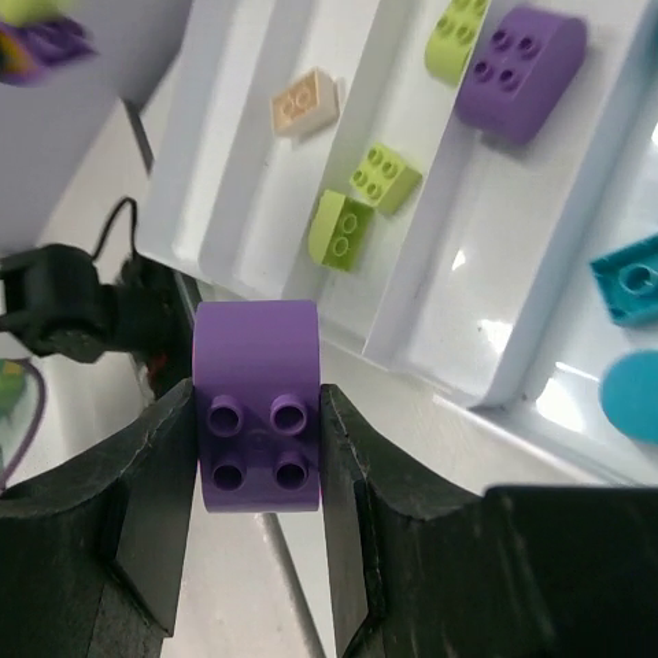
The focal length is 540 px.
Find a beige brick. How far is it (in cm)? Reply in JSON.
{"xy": [305, 102], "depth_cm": 39.3}
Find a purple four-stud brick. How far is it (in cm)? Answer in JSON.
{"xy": [257, 391], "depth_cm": 13.8}
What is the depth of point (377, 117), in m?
0.367
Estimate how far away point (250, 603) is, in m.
0.412
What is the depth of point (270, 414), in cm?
13.6
